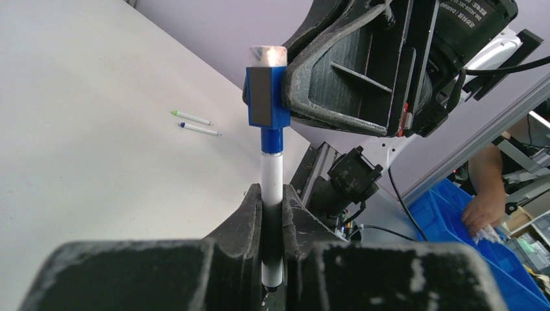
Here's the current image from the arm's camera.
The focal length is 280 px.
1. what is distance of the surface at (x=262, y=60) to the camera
The depth is 3.8 inches.
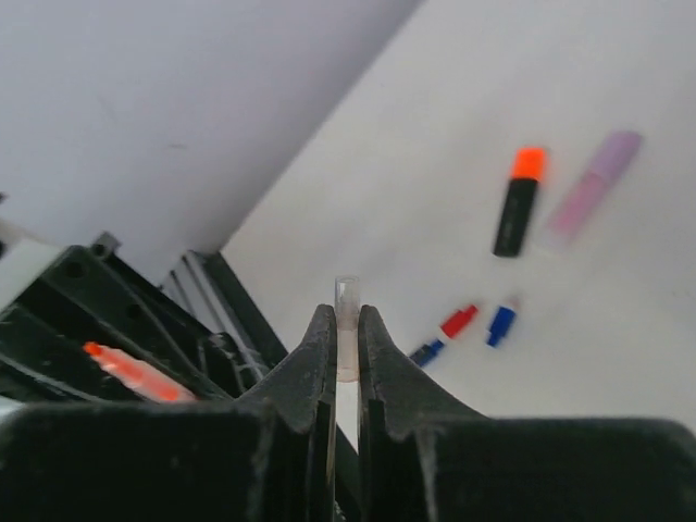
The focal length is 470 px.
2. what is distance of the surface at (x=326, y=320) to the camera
The depth is 4.9 inches.
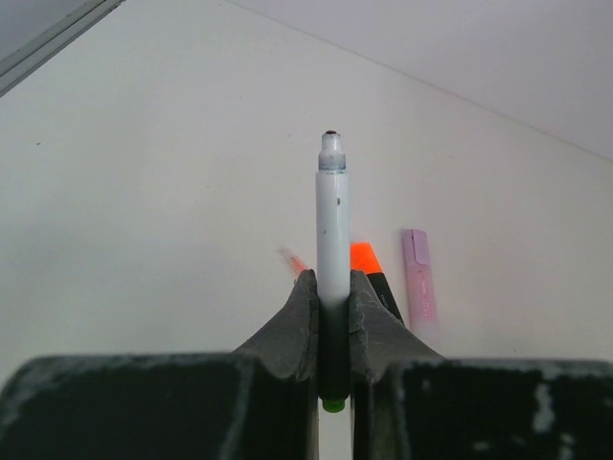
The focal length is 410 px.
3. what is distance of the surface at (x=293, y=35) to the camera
The depth is 23.8 inches.
